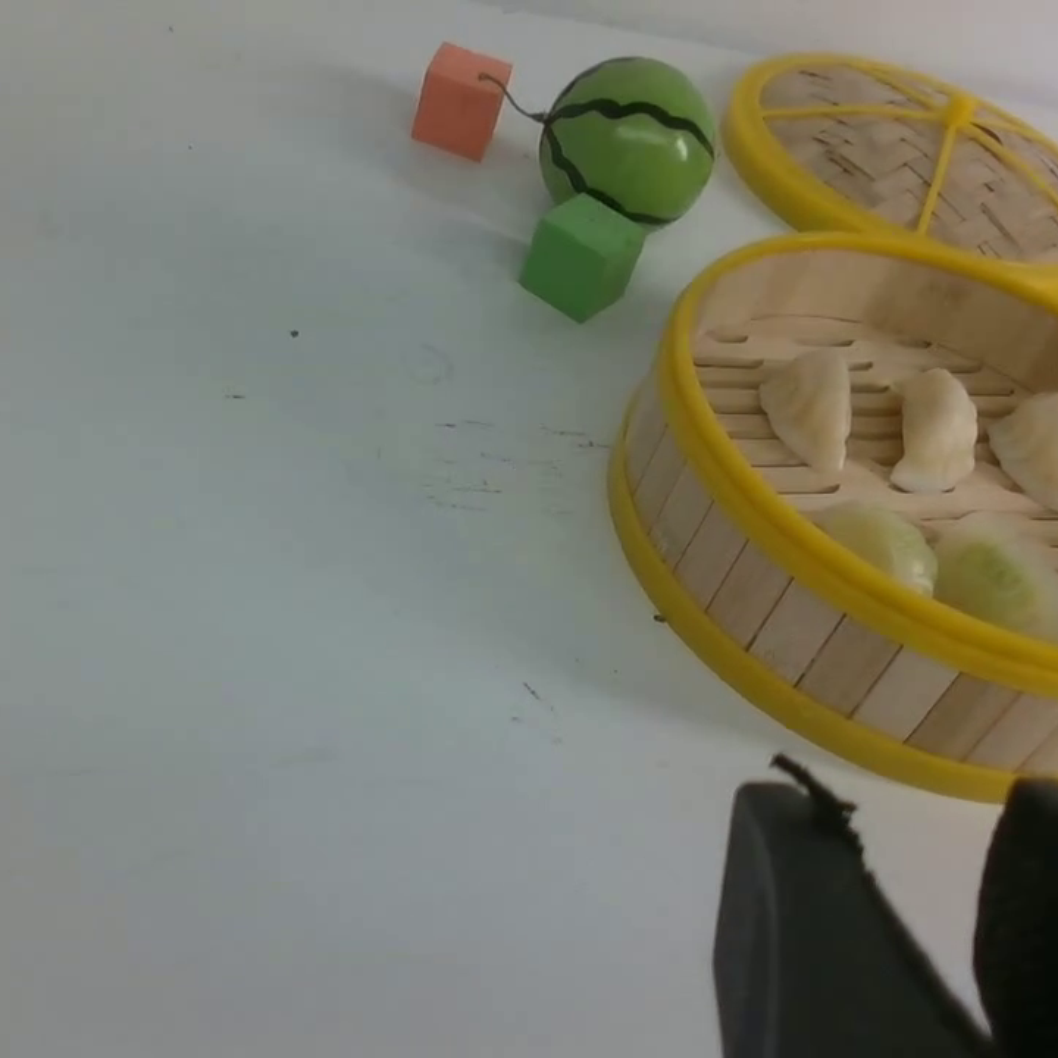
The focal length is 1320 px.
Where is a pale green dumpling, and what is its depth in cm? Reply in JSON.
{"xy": [866, 526], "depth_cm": 44.1}
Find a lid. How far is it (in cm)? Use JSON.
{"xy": [873, 152], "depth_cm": 68.5}
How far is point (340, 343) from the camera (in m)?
0.523
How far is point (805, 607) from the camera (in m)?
0.406
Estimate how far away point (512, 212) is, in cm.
62.1
